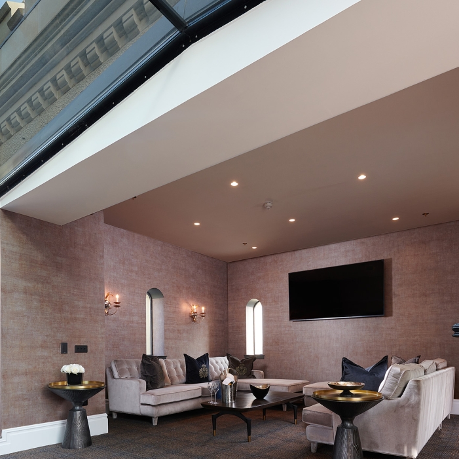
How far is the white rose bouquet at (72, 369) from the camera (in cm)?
456.2
